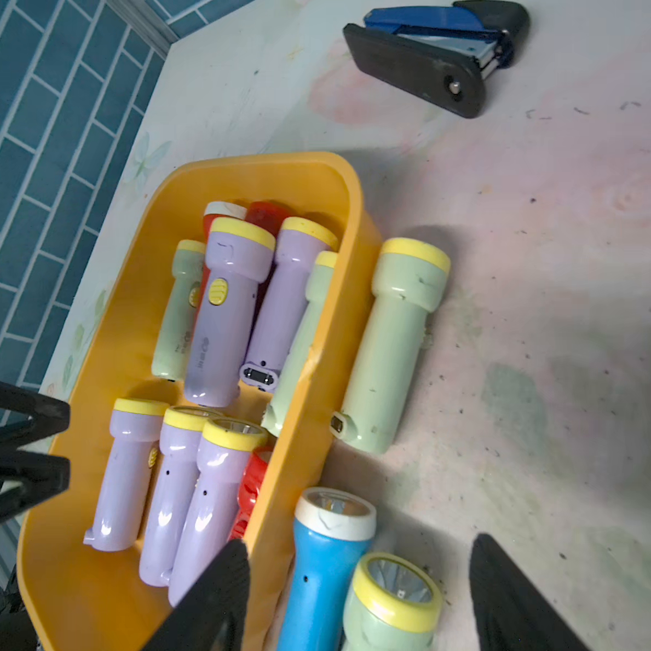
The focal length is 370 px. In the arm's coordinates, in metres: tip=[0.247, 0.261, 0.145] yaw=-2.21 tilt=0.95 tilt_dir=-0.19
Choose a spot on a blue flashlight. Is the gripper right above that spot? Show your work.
Blue flashlight: pixel (334, 525)
Spot straight below the gripper: (479, 520)
Error right in the image ≈ -0.064 m
Error up in the image ≈ -0.003 m
Image right, in the arm's axes = (cos(yaw), sin(yaw)) = (cos(-2.21), sin(-2.21)) = (-0.597, -0.803)
Image up, in the arm's axes = (-sin(yaw), cos(yaw)) = (0.803, -0.597)
Move = error right × image right + error up × image up = -0.064 × (-0.597, -0.803) + (-0.003) × (0.803, -0.597) = (0.036, 0.053) m
Target = tip + move = (0.247, 0.261) + (0.036, 0.053) = (0.283, 0.314) m
Length of the move = √(0.036² + 0.053²) = 0.064 m
Lined up (within 0.02 m)? 0.064 ≥ 0.02, so no
